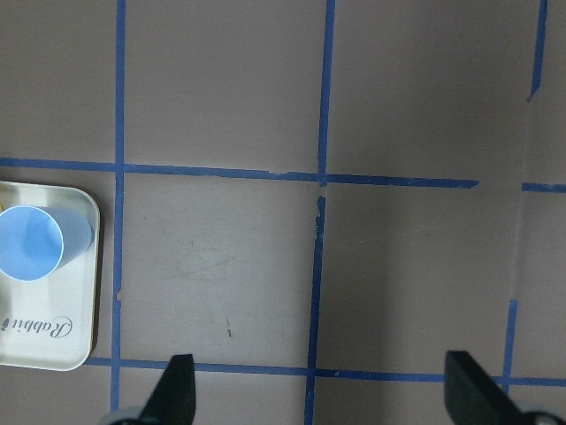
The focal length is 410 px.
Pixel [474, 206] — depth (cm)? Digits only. 48.7
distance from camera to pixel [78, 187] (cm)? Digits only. 48.5
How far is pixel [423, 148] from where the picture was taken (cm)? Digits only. 48.1
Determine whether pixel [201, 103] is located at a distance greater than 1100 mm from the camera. No
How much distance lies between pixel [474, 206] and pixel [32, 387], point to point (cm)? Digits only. 58.6
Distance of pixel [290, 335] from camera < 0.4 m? No
